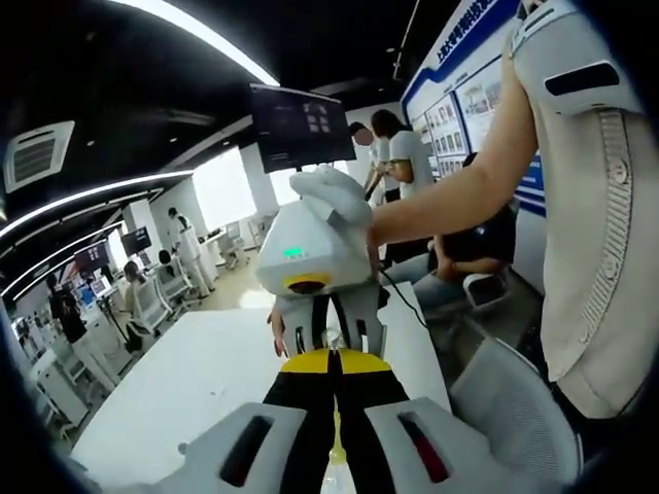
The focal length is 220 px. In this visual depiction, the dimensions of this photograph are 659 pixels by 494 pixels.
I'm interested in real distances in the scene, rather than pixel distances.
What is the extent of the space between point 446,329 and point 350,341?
147.8cm

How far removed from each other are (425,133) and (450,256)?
296.1 cm

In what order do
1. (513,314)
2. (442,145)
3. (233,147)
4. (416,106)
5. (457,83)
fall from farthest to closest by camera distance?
1. (233,147)
2. (416,106)
3. (442,145)
4. (457,83)
5. (513,314)

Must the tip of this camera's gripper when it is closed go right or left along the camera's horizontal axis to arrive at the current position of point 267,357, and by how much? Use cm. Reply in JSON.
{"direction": "left", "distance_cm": 20.2}

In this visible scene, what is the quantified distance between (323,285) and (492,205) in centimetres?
23.1

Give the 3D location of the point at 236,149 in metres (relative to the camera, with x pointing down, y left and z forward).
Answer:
(-2.427, 2.438, 4.661)

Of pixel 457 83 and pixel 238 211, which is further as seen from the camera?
pixel 238 211

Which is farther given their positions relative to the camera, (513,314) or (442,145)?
(442,145)

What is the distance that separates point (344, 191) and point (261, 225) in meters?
5.133

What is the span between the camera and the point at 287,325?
0.167m

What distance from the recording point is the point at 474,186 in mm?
211

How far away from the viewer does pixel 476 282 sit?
86.8cm

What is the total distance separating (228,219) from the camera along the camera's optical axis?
510.0 centimetres

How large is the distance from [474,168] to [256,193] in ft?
17.293

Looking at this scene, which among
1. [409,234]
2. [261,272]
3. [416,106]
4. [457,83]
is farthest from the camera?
[416,106]

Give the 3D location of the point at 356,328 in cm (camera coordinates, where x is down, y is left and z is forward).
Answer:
(6.6, -1.8, 16.7)

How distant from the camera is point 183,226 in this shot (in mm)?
2960

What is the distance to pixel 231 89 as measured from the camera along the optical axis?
230.8 centimetres

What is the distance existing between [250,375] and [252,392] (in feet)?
0.238

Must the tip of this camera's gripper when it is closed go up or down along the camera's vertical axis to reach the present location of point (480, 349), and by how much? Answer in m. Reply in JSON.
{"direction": "down", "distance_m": 0.129}

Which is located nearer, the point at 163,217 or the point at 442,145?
the point at 442,145

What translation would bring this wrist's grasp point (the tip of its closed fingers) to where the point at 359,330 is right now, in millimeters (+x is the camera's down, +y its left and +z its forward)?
(17, -23, 43)

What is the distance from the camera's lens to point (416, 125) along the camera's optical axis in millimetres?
3391

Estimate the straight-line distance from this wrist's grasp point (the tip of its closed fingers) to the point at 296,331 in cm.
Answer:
5.6

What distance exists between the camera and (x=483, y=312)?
129.8 centimetres

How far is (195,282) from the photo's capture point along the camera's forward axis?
3086 mm

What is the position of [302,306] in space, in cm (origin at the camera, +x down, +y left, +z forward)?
(4.8, 2.6, 17.1)
